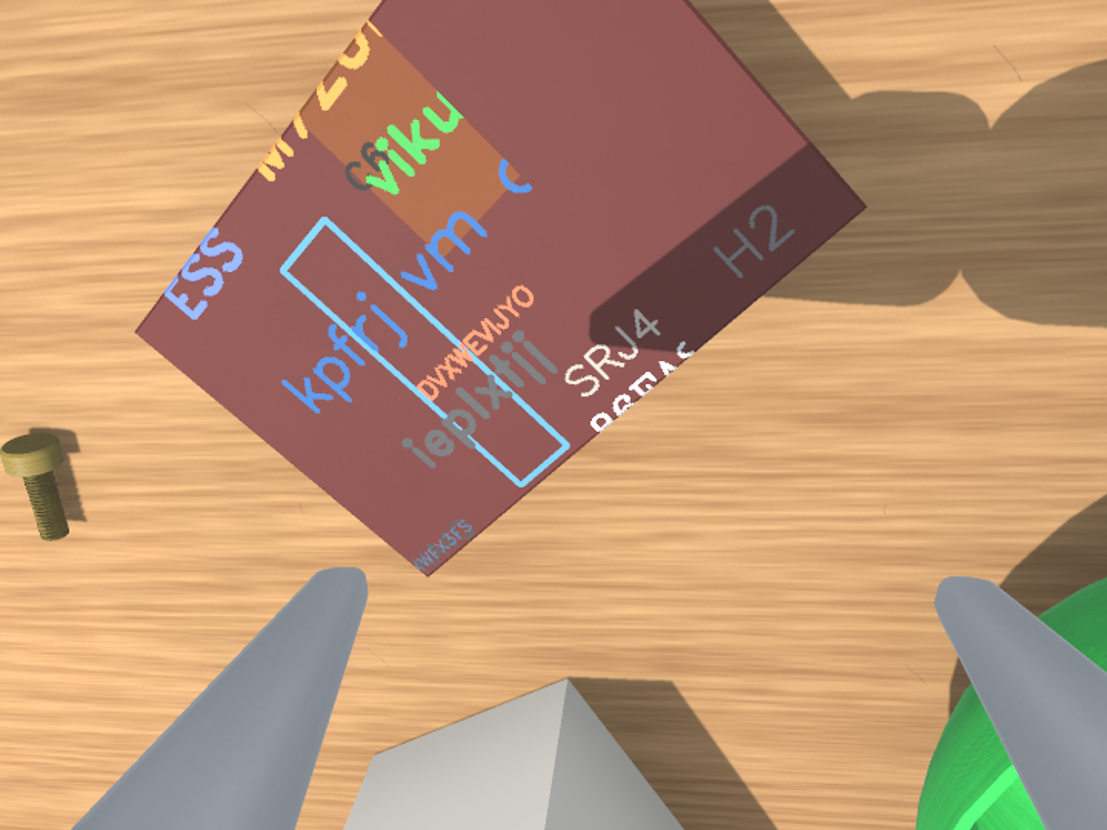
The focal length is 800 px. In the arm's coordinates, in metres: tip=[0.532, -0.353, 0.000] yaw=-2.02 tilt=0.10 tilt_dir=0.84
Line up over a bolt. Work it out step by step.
Bolt: at (39, 478)
Spot straight below the gripper: (655, 380)
Offset right in the picture ≈ -0.180 m
Offset up in the picture ≈ -0.049 m
Picture right, in the arm's axes = (cos(yaw), sin(yaw)) = (cos(-2.02), sin(-2.02)) = (-0.434, -0.901)
Picture up, in the arm's axes = (-sin(yaw), cos(yaw)) = (0.901, -0.434)
Move = offset right × picture right + offset up × picture up = -0.180 × (-0.434, -0.901) + (-0.049) × (0.901, -0.434) = (0.034, 0.183) m
Target = tip + move = (0.532, -0.353) + (0.034, 0.183) = (0.566, -0.170) m
Length of the move = √(0.034² + 0.183²) = 0.186 m
Lined up before the move (within 0.02 m)? 0.186 ≥ 0.02, so no
